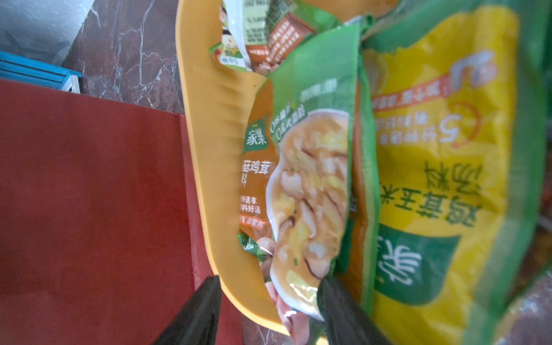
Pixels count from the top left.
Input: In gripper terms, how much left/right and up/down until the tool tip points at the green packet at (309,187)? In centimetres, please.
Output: Right 2.0 centimetres and up 3.6 centimetres.
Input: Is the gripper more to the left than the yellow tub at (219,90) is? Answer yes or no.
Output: No.
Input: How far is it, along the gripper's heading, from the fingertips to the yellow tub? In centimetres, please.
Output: 12.7 centimetres.
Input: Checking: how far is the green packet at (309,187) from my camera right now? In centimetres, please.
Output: 10.3 centimetres.
